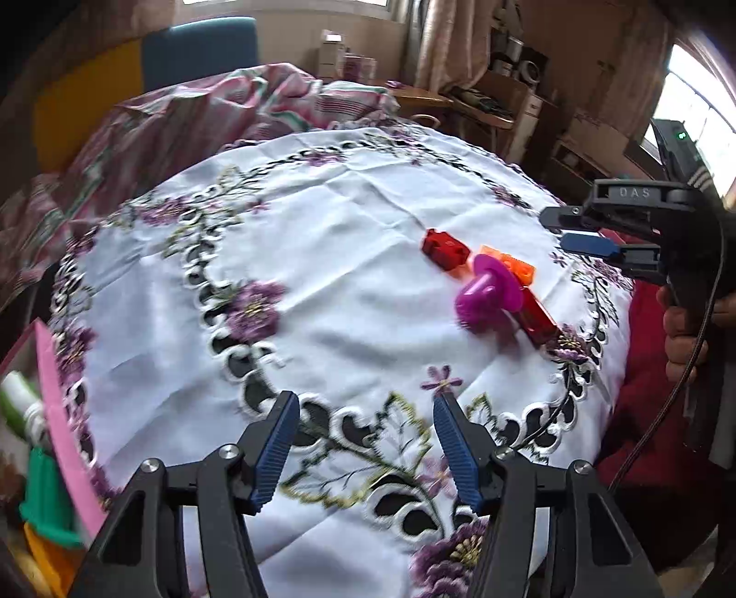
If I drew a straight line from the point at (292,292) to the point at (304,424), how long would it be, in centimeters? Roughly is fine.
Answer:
11 centimeters or so.
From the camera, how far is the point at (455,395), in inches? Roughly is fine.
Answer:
That's 7 inches.
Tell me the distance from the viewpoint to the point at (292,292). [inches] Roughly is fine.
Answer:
9 inches, roughly.
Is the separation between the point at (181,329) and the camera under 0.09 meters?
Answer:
No.
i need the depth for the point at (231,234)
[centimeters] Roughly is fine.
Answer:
I'd say 25 centimeters.
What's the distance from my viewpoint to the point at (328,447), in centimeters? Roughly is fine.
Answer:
It's 15 centimeters away.
